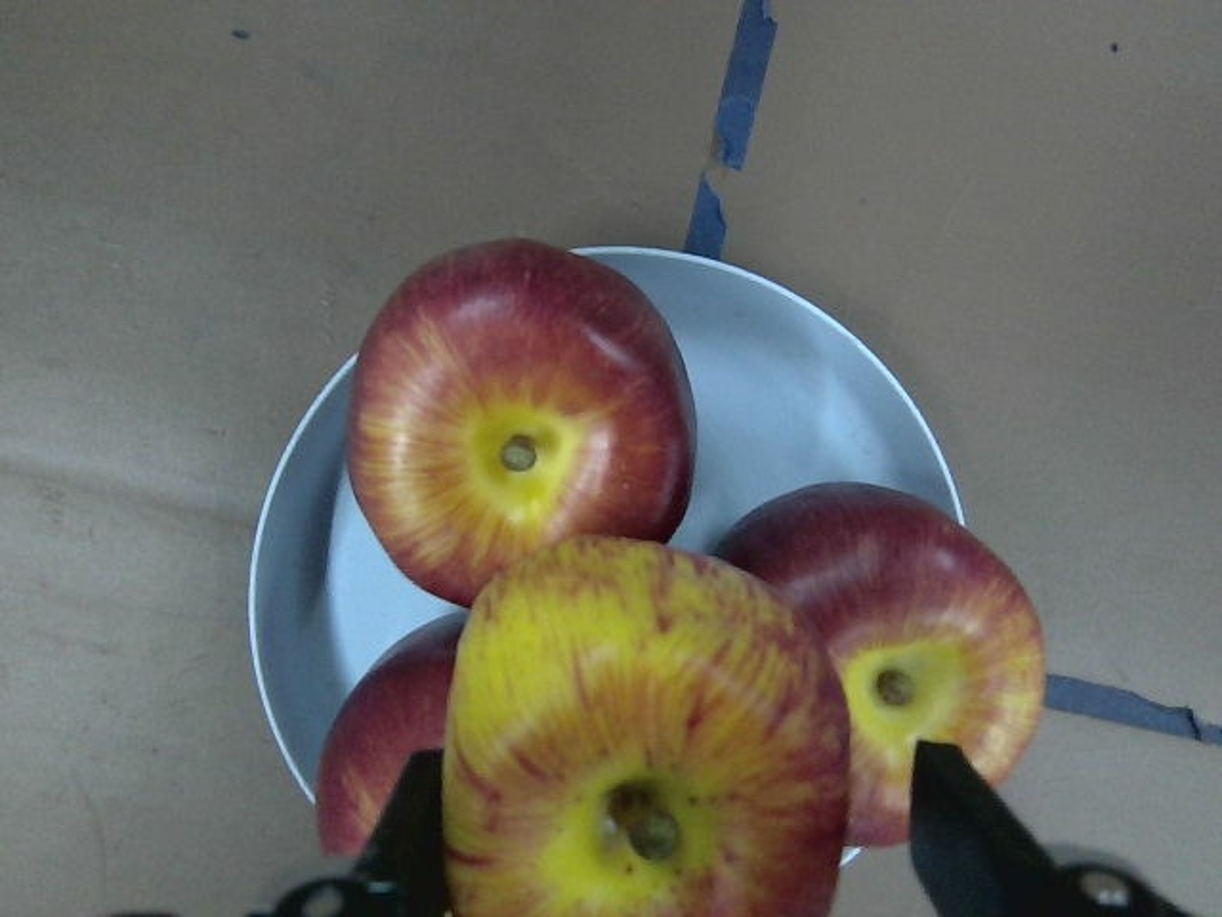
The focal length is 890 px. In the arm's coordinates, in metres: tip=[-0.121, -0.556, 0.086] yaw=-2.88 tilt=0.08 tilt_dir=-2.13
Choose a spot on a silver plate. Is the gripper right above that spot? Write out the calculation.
Silver plate: pixel (799, 409)
Spot straight below the gripper: (680, 780)
Gap right in the image: about 0.042 m
Gap up in the image: about 0.067 m
Image right, in the arm's axes = (cos(yaw), sin(yaw)) = (cos(-2.88), sin(-2.88)) = (-0.966, -0.259)
Image up, in the arm's axes = (-sin(yaw), cos(yaw)) = (0.259, -0.966)
Move = gap right * image right + gap up * image up = 0.042 * (-0.966, -0.259) + 0.067 * (0.259, -0.966) = (-0.023, -0.076) m
New position = tip + move = (-0.121, -0.556) + (-0.023, -0.076) = (-0.144, -0.632) m
Length of the move = sqrt((-0.023)^2 + (-0.076)^2) = 0.079 m
Lined up (within 0.02 m)? 0.079 >= 0.02, so no
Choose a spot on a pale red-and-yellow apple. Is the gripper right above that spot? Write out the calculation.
Pale red-and-yellow apple: pixel (646, 759)
Spot straight below the gripper: (680, 780)
Gap right in the image: about -0.010 m
Gap up in the image: about 0.020 m
Image right, in the arm's axes = (cos(yaw), sin(yaw)) = (cos(-2.88), sin(-2.88)) = (-0.966, -0.259)
Image up, in the arm's axes = (-sin(yaw), cos(yaw)) = (0.259, -0.966)
Move = gap right * image right + gap up * image up = -0.010 * (-0.966, -0.259) + 0.020 * (0.259, -0.966) = (0.015, -0.017) m
New position = tip + move = (-0.121, -0.556) + (0.015, -0.017) = (-0.106, -0.573) m
Length of the move = sqrt(0.015^2 + (-0.017)^2) = 0.023 m
Lined up (within 0.02 m)? 0.023 >= 0.02, so no
